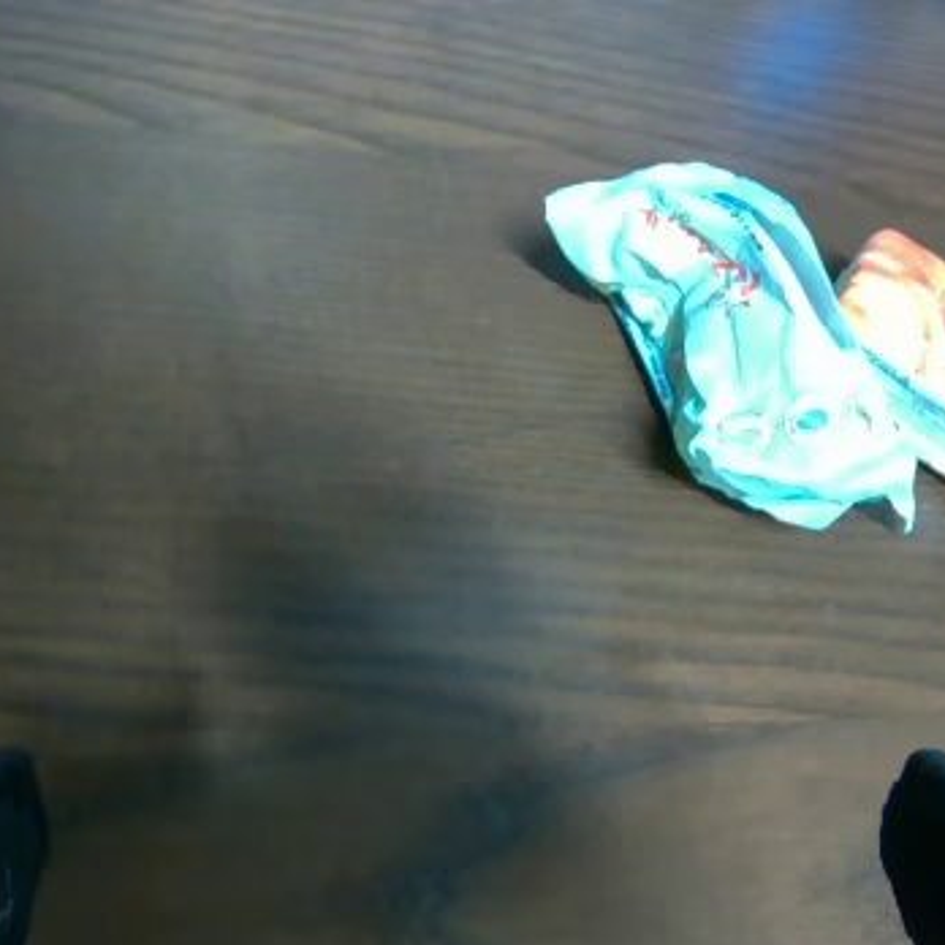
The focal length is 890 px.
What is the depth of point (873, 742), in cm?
20.5
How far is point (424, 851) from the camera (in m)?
0.175
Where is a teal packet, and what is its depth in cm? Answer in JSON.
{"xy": [685, 243], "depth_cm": 22.5}
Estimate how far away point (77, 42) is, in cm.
27.1
